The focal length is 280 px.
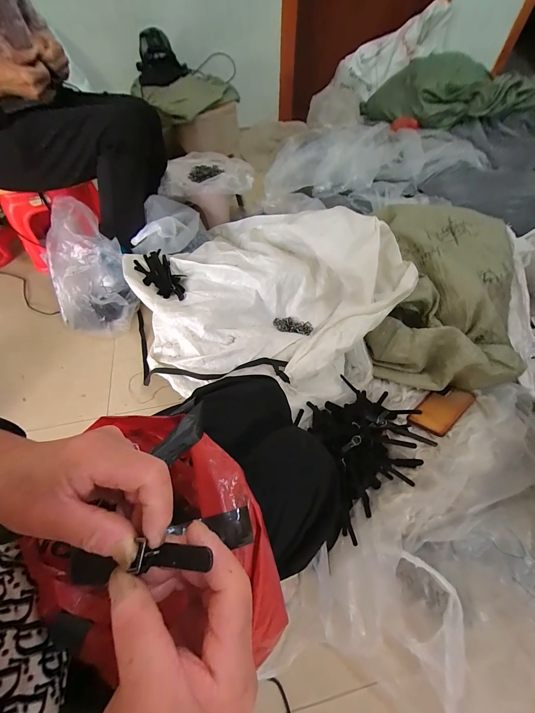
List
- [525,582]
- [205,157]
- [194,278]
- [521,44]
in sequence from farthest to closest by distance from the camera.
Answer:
1. [521,44]
2. [205,157]
3. [194,278]
4. [525,582]

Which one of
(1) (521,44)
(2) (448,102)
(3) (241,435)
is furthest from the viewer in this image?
(1) (521,44)

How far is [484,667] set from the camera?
17.46 inches

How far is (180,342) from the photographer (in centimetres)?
72.7

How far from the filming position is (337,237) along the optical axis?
26.85 inches

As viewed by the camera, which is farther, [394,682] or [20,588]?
[394,682]

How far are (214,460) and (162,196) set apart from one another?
1062mm

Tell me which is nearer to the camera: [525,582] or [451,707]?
[451,707]

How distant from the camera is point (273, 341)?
0.681 metres

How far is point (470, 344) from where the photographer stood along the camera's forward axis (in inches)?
23.15

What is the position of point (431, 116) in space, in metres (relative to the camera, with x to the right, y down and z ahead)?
(0.826, -1.208, 1.420)

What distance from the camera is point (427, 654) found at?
1.563ft

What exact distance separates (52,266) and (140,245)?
0.258 meters

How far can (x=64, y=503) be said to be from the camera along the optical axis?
14.5 centimetres

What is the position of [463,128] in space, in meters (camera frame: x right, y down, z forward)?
(0.932, -1.086, 1.345)

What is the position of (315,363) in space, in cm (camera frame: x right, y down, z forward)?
(10.5, 1.6, 62.1)

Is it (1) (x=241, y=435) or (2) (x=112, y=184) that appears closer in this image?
(1) (x=241, y=435)

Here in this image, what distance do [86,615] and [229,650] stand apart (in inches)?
7.00

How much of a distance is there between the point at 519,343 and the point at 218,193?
102.5cm

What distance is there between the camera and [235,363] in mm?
650

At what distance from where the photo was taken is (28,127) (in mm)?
763

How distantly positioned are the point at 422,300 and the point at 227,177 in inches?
30.37

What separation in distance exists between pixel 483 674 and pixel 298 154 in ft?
5.028
